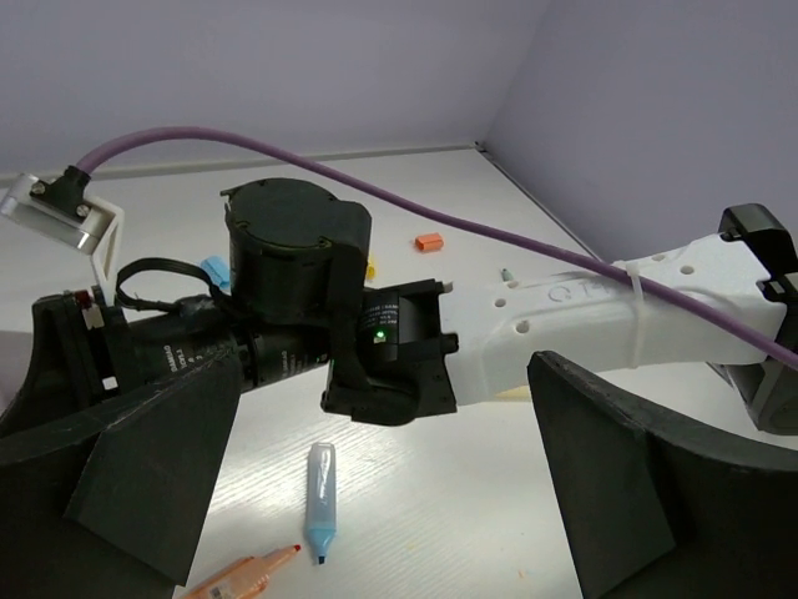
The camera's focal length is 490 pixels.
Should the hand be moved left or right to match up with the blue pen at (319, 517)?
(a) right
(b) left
(b)
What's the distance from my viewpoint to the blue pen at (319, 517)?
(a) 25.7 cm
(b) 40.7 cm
(b)
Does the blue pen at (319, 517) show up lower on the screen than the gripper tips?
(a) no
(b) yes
(b)
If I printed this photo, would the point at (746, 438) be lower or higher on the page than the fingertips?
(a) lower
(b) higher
(a)
